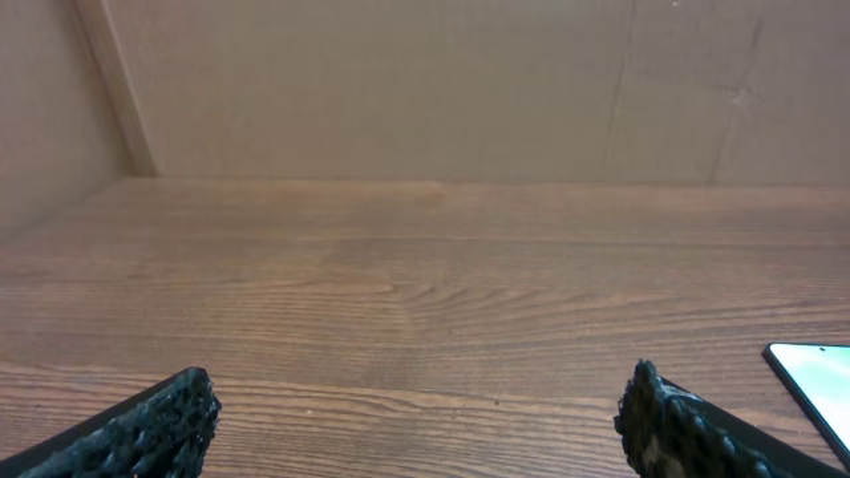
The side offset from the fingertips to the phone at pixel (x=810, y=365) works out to 27.3 cm right.
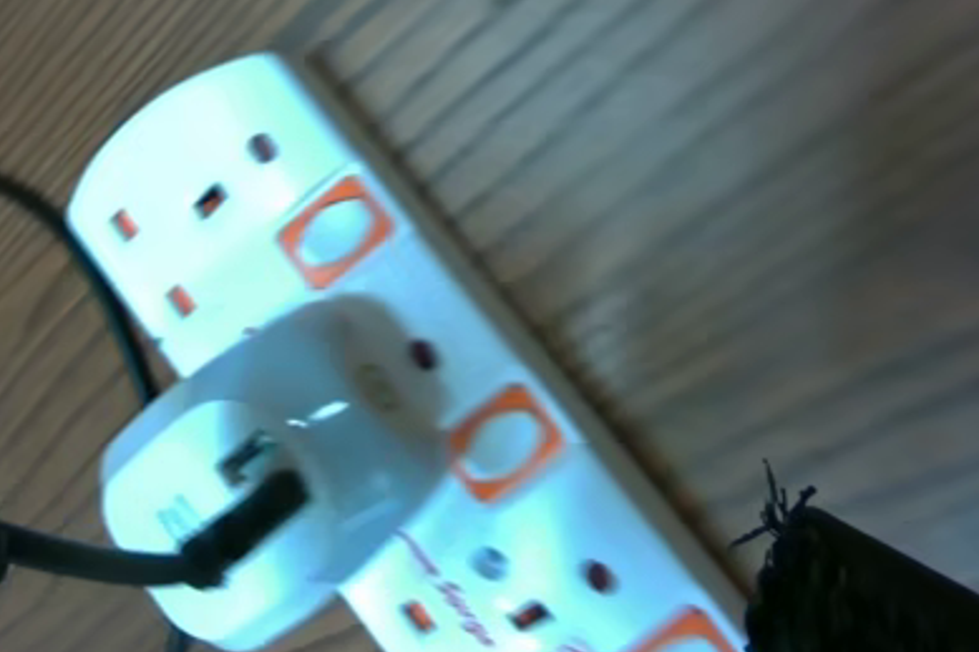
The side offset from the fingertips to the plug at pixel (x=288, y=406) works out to 1.5 cm left.
